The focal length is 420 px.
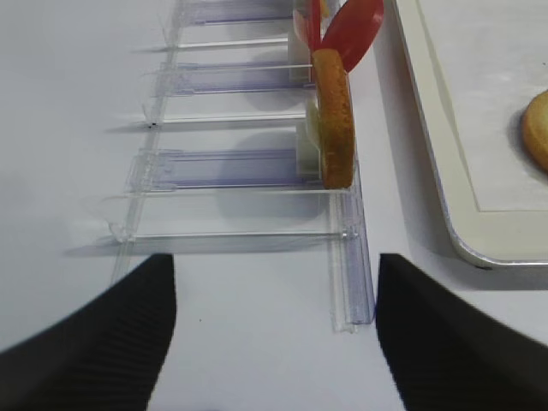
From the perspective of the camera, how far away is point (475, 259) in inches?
12.09

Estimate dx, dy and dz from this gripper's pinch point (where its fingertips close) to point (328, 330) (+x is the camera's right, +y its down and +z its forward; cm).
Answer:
(3.7, 7.6, 18.2)

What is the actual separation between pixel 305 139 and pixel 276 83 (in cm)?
14.2

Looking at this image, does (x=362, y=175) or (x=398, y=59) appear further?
(x=398, y=59)

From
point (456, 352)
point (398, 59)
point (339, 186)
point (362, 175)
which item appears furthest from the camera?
point (398, 59)

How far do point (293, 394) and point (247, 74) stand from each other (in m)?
0.315

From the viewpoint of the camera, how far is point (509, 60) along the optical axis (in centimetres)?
43.7

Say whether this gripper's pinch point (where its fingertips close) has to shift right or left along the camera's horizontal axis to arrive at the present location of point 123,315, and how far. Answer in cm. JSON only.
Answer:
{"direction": "left", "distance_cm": 3.1}

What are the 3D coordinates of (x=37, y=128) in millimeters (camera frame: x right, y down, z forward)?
(-243, -59, 433)

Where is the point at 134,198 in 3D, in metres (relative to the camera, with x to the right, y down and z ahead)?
(-0.126, 0.011, 0.378)

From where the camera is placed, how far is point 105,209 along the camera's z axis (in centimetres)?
37.6

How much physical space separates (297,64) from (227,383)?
304 millimetres

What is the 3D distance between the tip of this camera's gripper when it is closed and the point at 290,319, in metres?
0.200

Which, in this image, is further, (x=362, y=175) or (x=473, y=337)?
(x=362, y=175)

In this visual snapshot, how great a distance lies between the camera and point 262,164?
38.9 cm

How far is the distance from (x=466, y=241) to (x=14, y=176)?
1.330 feet

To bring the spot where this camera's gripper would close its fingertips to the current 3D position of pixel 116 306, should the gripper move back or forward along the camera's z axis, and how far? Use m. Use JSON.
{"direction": "back", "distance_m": 0.036}

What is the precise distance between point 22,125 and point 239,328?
0.315 m

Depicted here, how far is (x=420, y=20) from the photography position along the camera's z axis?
457 mm

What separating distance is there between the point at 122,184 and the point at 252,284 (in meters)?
0.160

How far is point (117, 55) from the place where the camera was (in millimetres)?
483

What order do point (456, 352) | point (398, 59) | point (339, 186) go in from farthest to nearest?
point (398, 59) > point (339, 186) > point (456, 352)

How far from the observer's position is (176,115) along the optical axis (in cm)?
42.9

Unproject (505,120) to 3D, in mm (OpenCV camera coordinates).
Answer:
(214, -61, 393)

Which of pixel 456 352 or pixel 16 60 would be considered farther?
pixel 16 60

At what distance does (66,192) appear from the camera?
0.390 m

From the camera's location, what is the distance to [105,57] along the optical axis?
1.582 ft
